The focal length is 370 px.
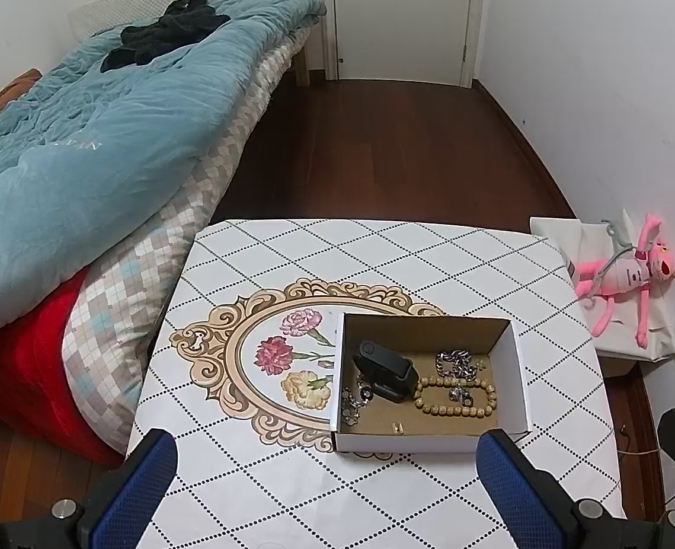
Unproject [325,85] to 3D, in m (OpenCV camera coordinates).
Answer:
(-0.062, -1.174, 2.027)

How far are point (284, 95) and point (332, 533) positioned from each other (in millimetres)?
2124

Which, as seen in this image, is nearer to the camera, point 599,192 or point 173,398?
point 173,398

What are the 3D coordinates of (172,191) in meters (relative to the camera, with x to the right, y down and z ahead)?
(-0.271, -0.146, 0.551)

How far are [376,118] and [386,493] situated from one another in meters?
1.722

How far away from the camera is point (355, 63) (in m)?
1.993

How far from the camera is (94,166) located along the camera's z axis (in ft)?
1.369

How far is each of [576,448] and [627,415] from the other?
0.693 m

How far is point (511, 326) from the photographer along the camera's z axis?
33.3 cm

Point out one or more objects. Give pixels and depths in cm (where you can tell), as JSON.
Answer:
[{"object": "small ring", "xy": [397, 427]}, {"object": "silver chain", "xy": [454, 364]}, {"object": "open cardboard box", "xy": [512, 391], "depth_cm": 31.0}, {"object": "closed white door", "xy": [402, 0]}, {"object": "wooden bead bracelet", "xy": [454, 400]}, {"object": "blue quilt", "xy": [55, 176], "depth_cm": 38.3}]

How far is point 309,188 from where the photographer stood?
132.2 cm

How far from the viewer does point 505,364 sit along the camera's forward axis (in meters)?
0.336

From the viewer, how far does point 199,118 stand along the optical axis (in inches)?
22.64

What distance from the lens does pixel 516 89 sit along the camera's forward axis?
1.486 meters

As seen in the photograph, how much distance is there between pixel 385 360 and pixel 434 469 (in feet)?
0.398

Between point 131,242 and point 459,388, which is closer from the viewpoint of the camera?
point 459,388

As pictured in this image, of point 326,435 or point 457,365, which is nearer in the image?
point 326,435

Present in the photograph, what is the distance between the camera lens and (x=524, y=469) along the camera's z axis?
3.06 inches
